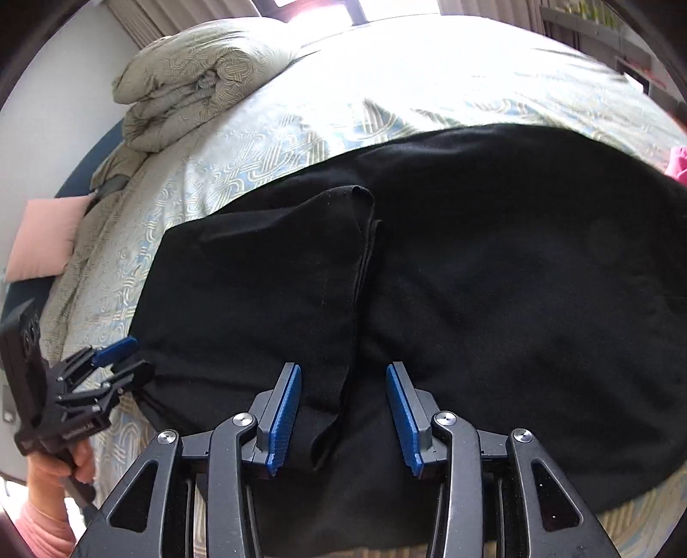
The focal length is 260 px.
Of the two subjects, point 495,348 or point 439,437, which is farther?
point 495,348

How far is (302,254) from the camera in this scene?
152mm

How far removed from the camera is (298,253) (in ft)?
0.502

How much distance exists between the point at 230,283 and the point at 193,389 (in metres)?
0.081

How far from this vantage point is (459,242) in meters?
0.123

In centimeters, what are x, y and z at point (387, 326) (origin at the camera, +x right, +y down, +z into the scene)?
(2.0, 1.2, 12.6)

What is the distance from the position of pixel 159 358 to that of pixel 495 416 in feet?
0.794

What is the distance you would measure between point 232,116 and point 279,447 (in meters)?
0.692

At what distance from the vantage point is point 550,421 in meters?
0.078

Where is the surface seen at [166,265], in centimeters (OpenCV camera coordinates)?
(-18.8, -3.8, 23.1)

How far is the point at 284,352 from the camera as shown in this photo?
140 millimetres

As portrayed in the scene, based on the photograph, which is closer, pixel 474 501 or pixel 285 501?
pixel 474 501

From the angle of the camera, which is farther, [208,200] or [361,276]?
[208,200]

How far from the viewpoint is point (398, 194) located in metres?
0.140

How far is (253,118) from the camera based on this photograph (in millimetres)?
403

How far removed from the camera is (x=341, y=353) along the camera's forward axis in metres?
0.125

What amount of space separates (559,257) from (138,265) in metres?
0.489
